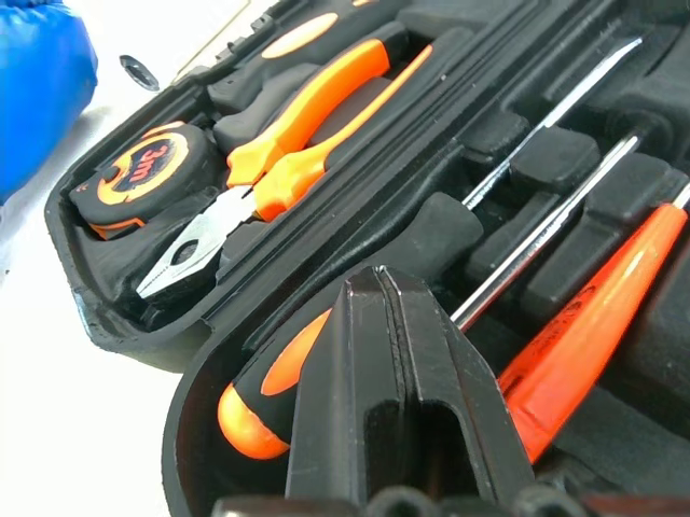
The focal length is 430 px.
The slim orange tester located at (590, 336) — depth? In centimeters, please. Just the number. 7.3
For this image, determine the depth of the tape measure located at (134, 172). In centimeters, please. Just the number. 15.9
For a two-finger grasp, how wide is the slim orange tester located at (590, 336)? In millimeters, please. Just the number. 11
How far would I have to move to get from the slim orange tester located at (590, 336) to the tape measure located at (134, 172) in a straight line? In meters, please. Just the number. 0.157
